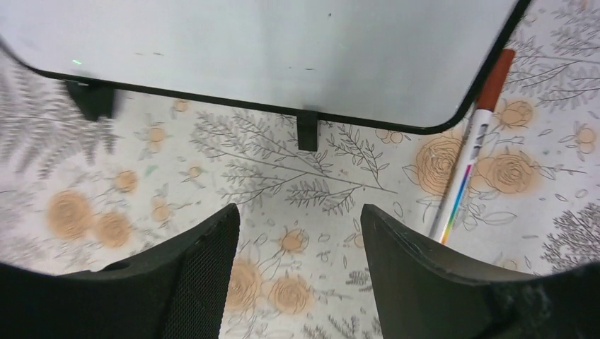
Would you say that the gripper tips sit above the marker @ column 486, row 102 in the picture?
No.
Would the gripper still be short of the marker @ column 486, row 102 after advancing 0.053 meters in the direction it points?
Yes.
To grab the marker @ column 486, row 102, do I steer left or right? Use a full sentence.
Horizontally, the marker @ column 486, row 102 is offset from the gripper to the right.
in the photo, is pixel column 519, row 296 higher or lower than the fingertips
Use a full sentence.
Pixel column 519, row 296 is lower in the photo.
